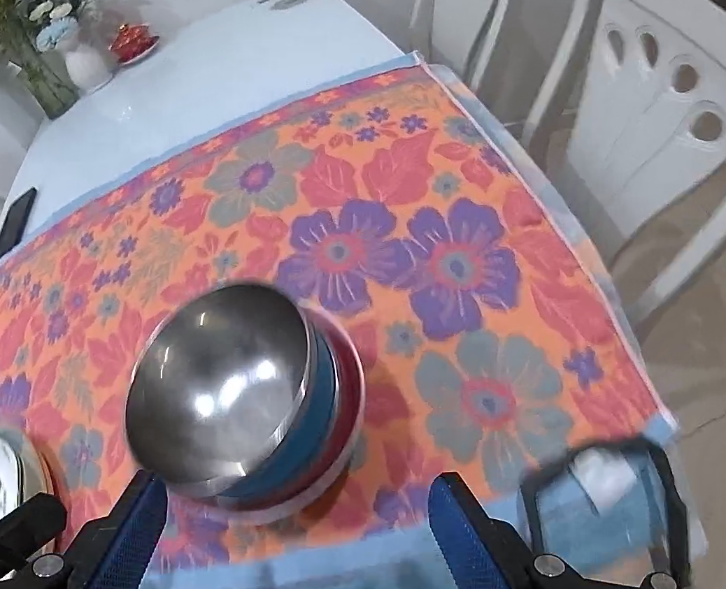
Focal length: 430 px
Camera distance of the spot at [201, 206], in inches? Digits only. 16.9
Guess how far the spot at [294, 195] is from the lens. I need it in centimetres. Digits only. 40.2
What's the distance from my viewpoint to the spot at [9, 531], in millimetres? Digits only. 97
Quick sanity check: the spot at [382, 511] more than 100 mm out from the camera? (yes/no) Yes.
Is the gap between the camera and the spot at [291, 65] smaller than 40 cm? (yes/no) No.
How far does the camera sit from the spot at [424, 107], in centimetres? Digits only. 43.1
